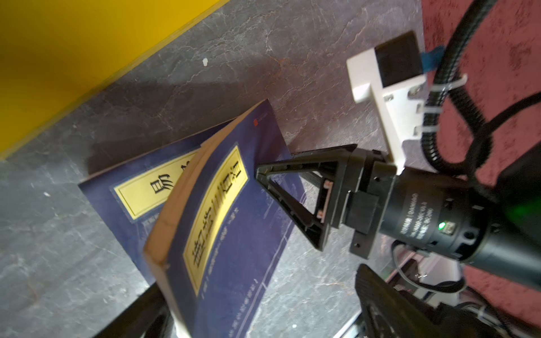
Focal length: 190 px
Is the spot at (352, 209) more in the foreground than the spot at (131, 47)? Yes.
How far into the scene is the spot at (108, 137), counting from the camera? About 165 mm.
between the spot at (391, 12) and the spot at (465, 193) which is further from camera The spot at (391, 12).
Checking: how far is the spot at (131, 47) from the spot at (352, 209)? About 212 mm.
